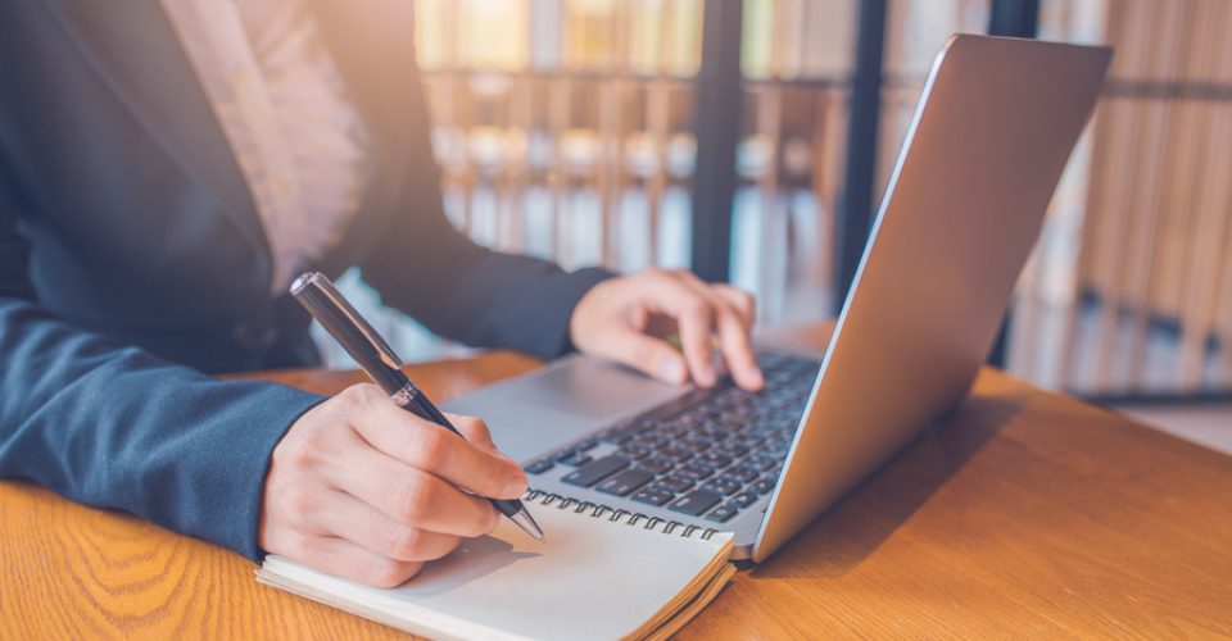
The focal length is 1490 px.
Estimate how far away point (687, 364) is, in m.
0.848
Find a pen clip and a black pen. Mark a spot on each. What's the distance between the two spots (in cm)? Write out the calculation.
Pen clip: pixel (344, 310), depth ≈ 57.6 cm
Black pen: pixel (384, 367), depth ≈ 58.7 cm
Gap across the image ≈ 2.6 cm
Depth gap = 58.7 − 57.6 = 1.1 cm
Straight-line distance = √(gap across the image² + depth gap²) = √(2.6² + 1.1²) = 2.8 cm
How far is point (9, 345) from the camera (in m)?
0.707
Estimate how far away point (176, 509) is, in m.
0.622
